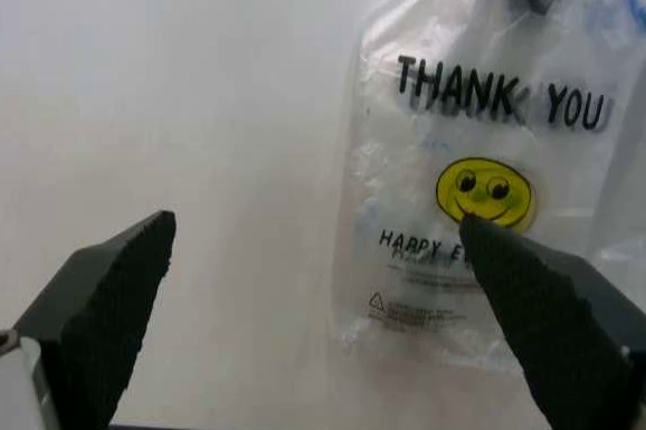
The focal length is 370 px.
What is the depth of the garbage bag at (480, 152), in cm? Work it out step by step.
True span ≈ 30.5 cm
Opposite edges: (347, 139), (612, 165)
Apparent span = √((612 - 347)² + (165 - 139)²) = 266 px
Distance from the camera = focal length · true span / apparent span = 370 · 30.5 / 266 = 42.4 cm
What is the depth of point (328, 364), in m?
0.52
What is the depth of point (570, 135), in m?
0.41
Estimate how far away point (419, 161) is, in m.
0.42
